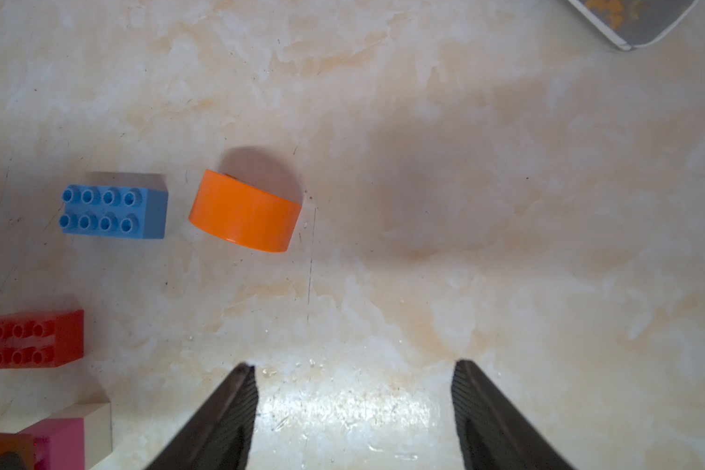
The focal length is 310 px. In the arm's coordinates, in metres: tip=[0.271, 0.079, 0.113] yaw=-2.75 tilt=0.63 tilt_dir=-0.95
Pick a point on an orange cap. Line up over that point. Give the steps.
Orange cap: at (236, 211)
Going straight down, the gripper lands at: (379, 322)
Error right in the picture ≈ -0.079 m
Error up in the picture ≈ 0.061 m
Picture right, in the arm's axes = (cos(yaw), sin(yaw)) = (cos(-2.75), sin(-2.75)) = (-0.924, -0.382)
Picture up, in the arm's axes = (-sin(yaw), cos(yaw)) = (0.382, -0.924)
Move = error right · picture right + error up · picture up = -0.079 · (-0.924, -0.382) + 0.061 · (0.382, -0.924) = (0.096, -0.026) m
Target = tip + move = (0.271, 0.079) + (0.096, -0.026) = (0.367, 0.053) m
Length of the move = √(0.096² + (-0.026)²) = 0.099 m
Lined up before moving (within 0.02 m)? 0.099 ≥ 0.02, so no
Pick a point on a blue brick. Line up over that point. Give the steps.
Blue brick: at (102, 209)
Going straight down, the gripper lands at: (379, 322)
Error right in the picture ≈ -0.186 m
Error up in the picture ≈ 0.065 m
Picture right, in the arm's axes = (cos(yaw), sin(yaw)) = (cos(-2.75), sin(-2.75)) = (-0.924, -0.382)
Picture up, in the arm's axes = (-sin(yaw), cos(yaw)) = (0.382, -0.924)
Move = error right · picture right + error up · picture up = -0.186 · (-0.924, -0.382) + 0.065 · (0.382, -0.924) = (0.197, 0.011) m
Target = tip + move = (0.271, 0.079) + (0.197, 0.011) = (0.468, 0.090) m
Length of the move = √(0.197² + 0.011²) = 0.197 m
Lined up before moving (within 0.02 m)? 0.197 ≥ 0.02, so no
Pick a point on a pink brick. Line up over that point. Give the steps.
Pink brick: at (59, 434)
Going straight down, the gripper lands at: (379, 322)
Error right in the picture ≈ -0.190 m
Error up in the picture ≈ -0.062 m
Picture right, in the arm's axes = (cos(yaw), sin(yaw)) = (cos(-2.75), sin(-2.75)) = (-0.924, -0.382)
Picture up, in the arm's axes = (-sin(yaw), cos(yaw)) = (0.382, -0.924)
Move = error right · picture right + error up · picture up = -0.190 · (-0.924, -0.382) + (-0.062) · (0.382, -0.924) = (0.152, 0.130) m
Target = tip + move = (0.271, 0.079) + (0.152, 0.130) = (0.423, 0.209) m
Length of the move = √(0.152² + 0.130²) = 0.200 m
Lined up before moving (within 0.02 m)? 0.200 ≥ 0.02, so no
